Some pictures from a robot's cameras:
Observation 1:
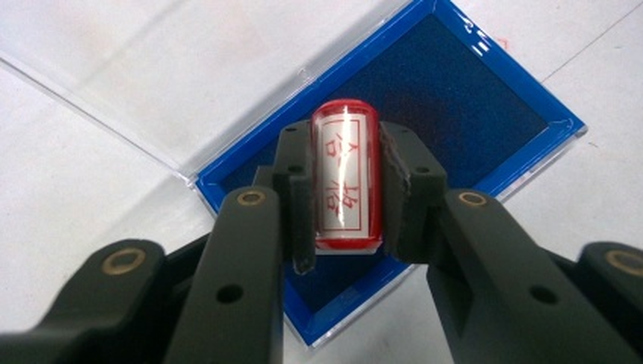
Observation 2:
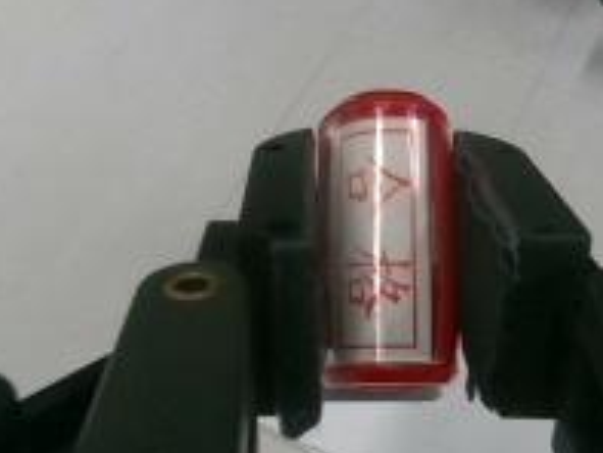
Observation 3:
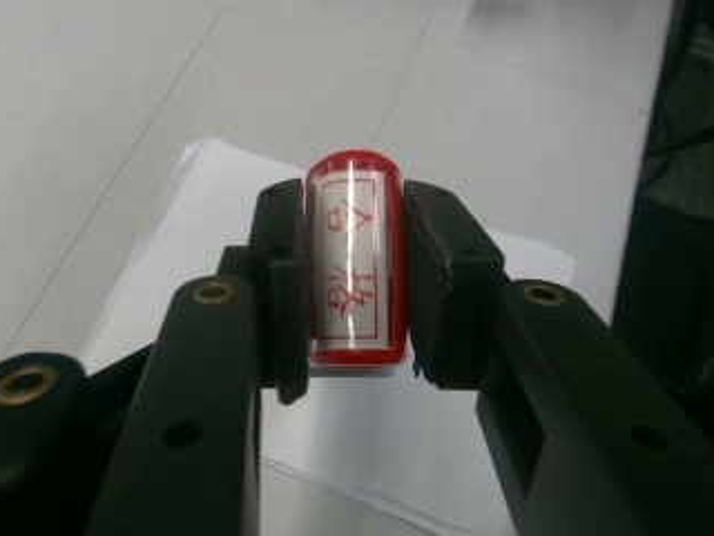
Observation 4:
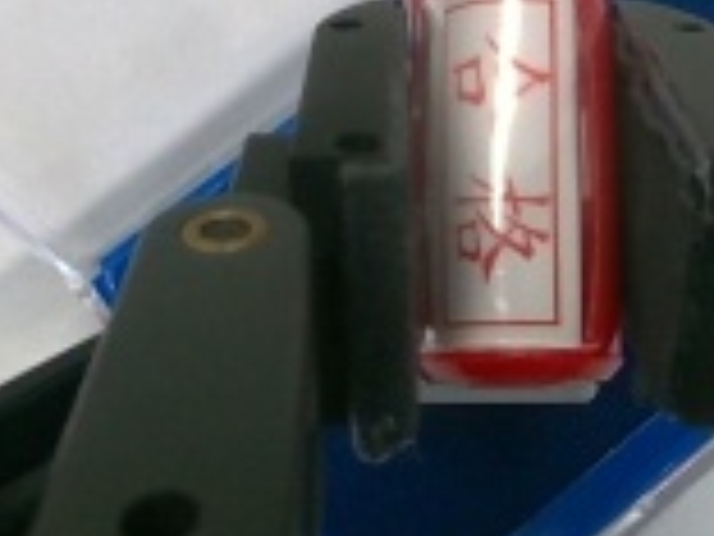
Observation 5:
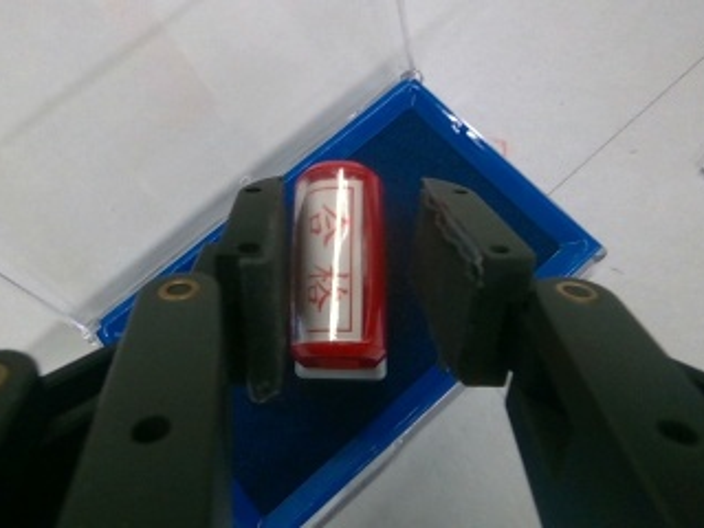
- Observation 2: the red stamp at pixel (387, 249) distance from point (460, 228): 0.5 inches
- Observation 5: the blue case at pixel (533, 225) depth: 5.9 inches
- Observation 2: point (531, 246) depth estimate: 3.1 inches
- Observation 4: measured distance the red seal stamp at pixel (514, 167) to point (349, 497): 2.9 inches
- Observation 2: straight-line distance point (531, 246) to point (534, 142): 8.9 inches
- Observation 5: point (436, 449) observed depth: 5.7 inches
